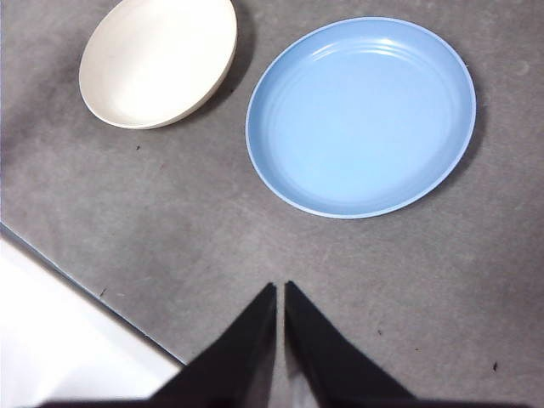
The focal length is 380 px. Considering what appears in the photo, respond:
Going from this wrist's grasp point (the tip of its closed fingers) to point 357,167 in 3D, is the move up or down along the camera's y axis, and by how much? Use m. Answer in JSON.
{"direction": "up", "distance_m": 0.061}

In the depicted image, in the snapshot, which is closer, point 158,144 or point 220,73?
point 220,73

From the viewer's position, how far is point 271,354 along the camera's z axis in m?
0.104

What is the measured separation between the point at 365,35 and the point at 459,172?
161mm

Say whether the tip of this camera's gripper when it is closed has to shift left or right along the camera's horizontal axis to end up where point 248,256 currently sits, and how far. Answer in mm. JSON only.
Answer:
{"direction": "left", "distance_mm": 29}

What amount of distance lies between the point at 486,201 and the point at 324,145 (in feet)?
0.471

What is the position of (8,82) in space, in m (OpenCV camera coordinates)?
(-0.374, -0.167, 0.529)

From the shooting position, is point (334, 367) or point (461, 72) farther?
point (461, 72)

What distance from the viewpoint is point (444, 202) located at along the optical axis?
31.8 centimetres

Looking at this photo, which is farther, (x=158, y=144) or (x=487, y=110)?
(x=158, y=144)

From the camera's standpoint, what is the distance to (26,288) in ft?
1.332

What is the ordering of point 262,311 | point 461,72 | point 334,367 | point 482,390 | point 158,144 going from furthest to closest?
point 158,144 > point 461,72 > point 482,390 > point 262,311 > point 334,367

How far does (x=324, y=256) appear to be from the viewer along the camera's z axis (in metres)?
0.332

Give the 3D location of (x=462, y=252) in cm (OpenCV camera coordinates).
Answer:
(14.4, 3.9, 30.2)

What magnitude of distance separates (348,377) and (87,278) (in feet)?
1.263

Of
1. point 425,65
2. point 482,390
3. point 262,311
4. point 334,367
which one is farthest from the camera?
point 425,65

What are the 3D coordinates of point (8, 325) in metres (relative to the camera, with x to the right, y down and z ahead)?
(-0.281, 0.128, 0.398)

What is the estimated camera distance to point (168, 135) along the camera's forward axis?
0.421m

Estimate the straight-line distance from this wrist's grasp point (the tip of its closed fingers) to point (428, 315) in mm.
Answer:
213

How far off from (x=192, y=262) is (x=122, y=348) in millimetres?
99

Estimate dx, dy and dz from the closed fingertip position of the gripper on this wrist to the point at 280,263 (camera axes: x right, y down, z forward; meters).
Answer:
(0.001, 0.024, 0.218)

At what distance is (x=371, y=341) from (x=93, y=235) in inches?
11.67

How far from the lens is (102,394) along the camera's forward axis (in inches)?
13.56

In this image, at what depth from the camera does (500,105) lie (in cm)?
33.0

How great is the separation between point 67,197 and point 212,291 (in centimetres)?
21.4

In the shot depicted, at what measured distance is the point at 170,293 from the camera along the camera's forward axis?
36.1 centimetres

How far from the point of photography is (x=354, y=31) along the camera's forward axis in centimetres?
37.5
